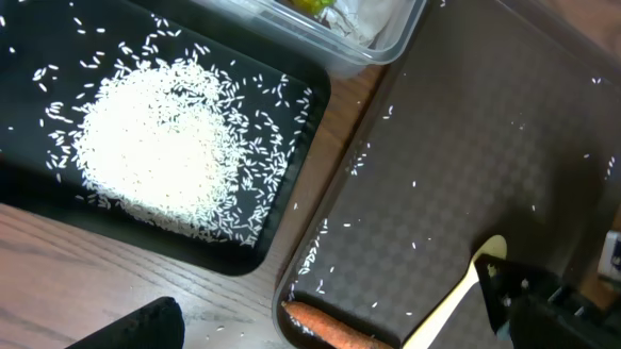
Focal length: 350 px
Using the gripper's own axes, the move from the fingertips to the black tray @ column 38, row 33 is 241 mm to the left, 66 mm up and 228 mm forward.
